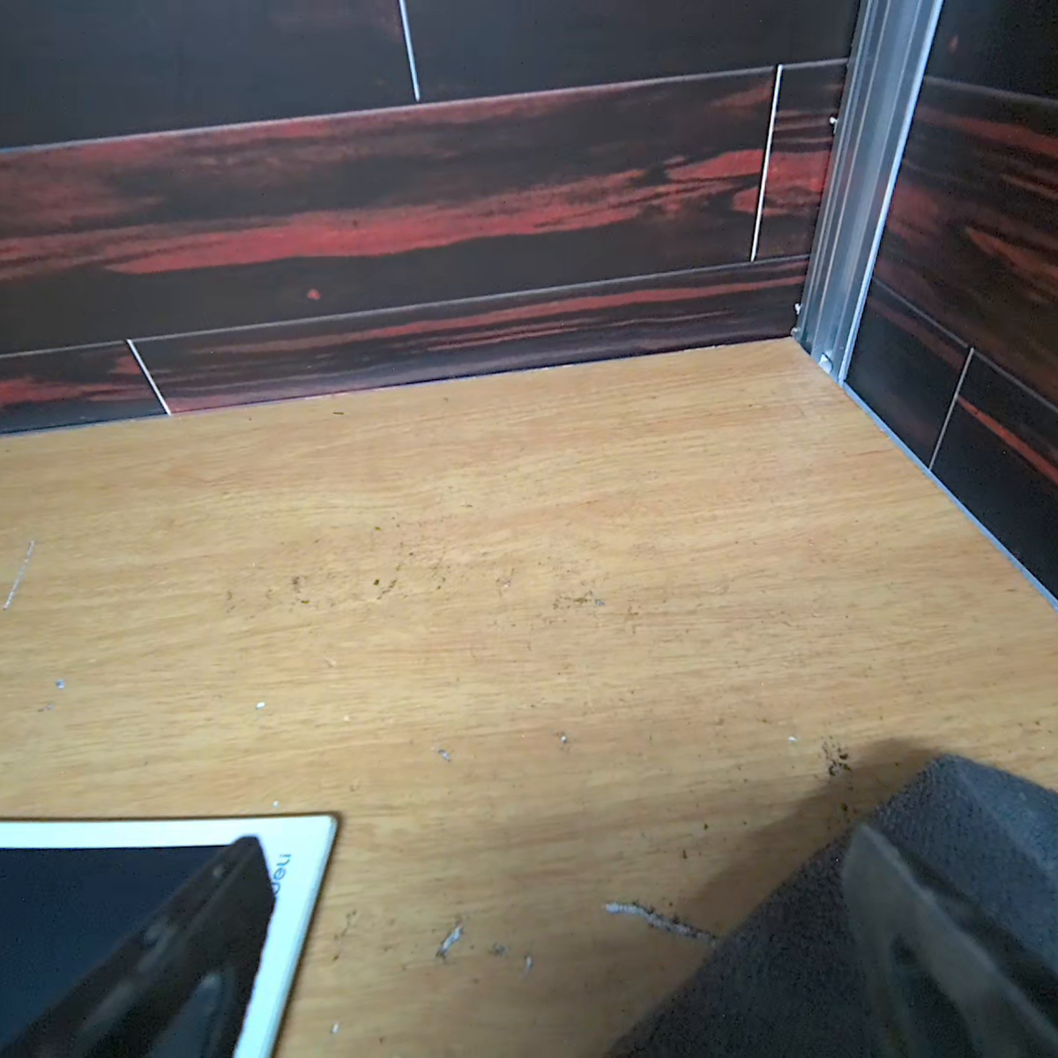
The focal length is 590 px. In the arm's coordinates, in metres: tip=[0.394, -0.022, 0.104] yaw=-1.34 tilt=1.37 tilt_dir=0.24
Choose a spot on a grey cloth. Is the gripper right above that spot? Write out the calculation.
Grey cloth: pixel (1007, 839)
Where the gripper would land: (558, 1042)
Error right in the picture ≈ 0.110 m
Error up in the picture ≈ 0.027 m
Picture right, in the arm's axes = (cos(yaw), sin(yaw)) = (cos(-1.34), sin(-1.34)) = (0.229, -0.973)
Picture up, in the arm's axes = (-sin(yaw), cos(yaw)) = (0.973, 0.229)
Move = error right * picture right + error up * picture up = 0.110 * (0.229, -0.973) + 0.027 * (0.973, 0.229) = (0.051, -0.101) m
Goal = tip + move = (0.394, -0.022) + (0.051, -0.101) = (0.445, -0.123) m
Distance to move = sqrt(0.051^2 + (-0.101)^2) = 0.113 m
Lined up (within 0.02 m)? 0.113 >= 0.02, so no
